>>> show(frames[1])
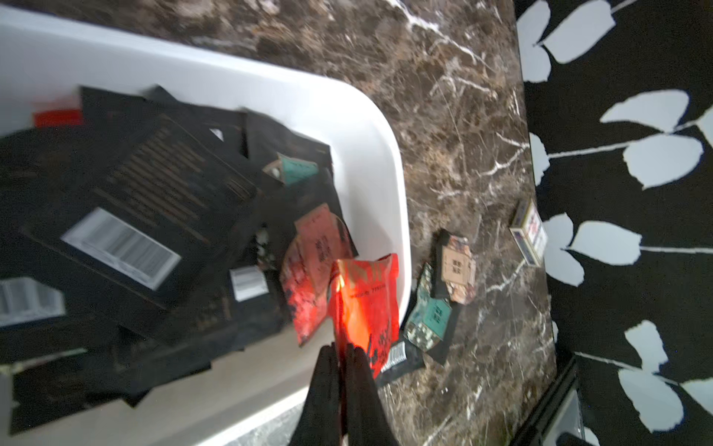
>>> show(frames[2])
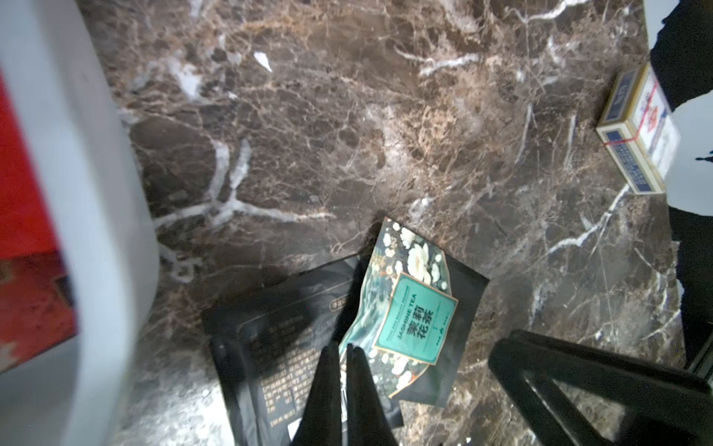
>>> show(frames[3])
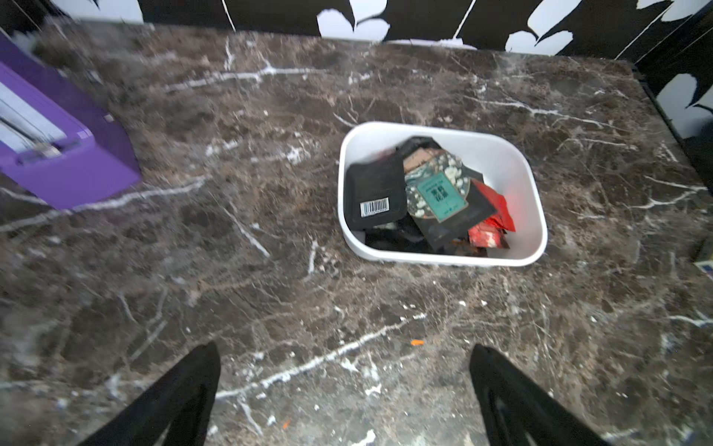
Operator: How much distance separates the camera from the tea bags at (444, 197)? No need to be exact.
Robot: Roughly 29 centimeters.
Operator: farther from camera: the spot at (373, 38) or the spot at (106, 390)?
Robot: The spot at (373, 38).
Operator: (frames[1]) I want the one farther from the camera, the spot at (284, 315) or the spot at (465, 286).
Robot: The spot at (465, 286).
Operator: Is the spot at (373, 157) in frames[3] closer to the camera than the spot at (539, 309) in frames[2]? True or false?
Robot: False.
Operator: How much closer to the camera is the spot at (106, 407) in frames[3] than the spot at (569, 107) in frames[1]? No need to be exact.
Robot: 23 centimeters.
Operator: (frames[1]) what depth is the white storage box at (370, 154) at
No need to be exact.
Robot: Roughly 18 centimeters.
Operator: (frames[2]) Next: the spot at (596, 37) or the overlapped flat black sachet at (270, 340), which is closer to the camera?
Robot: The overlapped flat black sachet at (270, 340).
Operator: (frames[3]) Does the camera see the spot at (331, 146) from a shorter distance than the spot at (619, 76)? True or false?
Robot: True.
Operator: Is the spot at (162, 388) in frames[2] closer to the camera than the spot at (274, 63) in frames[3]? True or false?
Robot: True.
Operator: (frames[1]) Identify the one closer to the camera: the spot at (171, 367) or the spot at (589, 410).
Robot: The spot at (171, 367).
